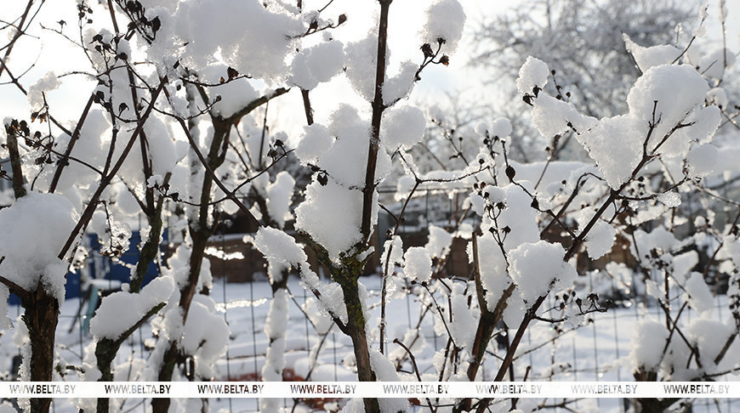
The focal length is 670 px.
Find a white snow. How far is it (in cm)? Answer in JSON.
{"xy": [128, 308], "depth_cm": 90.2}
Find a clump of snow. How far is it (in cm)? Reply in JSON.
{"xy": [646, 112], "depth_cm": 72.5}
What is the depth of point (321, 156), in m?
0.704
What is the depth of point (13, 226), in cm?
79.0
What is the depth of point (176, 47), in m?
0.711
